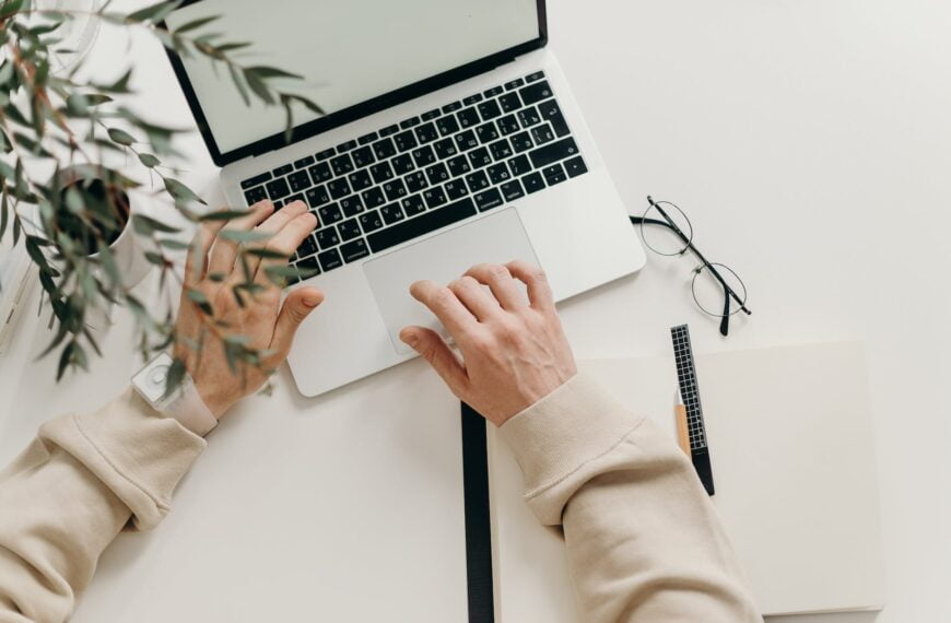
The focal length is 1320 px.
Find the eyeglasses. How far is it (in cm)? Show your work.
Location: (705, 275)
Edges: (647, 198), (747, 315)
Size in the image = √((747 − 647)² + (315 − 198)²) = 154 px
True size ≈ 12.8 cm
Distance = focal length × true size / size in the image = 1320 × 12.8 / 154 = 109.7 cm
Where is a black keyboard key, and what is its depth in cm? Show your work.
Location: (421, 225)
Edges: (370, 245), (474, 204)
Size in the image = √((474 − 370)² + (245 − 204)²) = 112 px
True size ≈ 9.2 cm
Distance = focal length × true size / size in the image = 1320 × 9.2 / 112 = 108.4 cm
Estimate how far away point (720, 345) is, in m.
1.082
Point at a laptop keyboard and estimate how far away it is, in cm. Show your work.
Location: (425, 173)
Edges: (248, 202), (566, 124)
Size in the image = √((566 − 248)² + (202 − 124)²) = 327 px
True size ≈ 27.0 cm
Distance = focal length × true size / size in the image = 1320 × 27.0 / 327 = 109.0 cm
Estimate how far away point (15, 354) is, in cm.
108.1
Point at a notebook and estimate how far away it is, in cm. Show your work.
Location: (754, 478)
Edges: (495, 533), (872, 451)
Size in the image = √((872 − 495)² + (533 − 451)²) = 386 px
True size ≈ 30.3 cm
Distance = focal length × true size / size in the image = 1320 × 30.3 / 386 = 103.6 cm
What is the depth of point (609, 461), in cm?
99.3
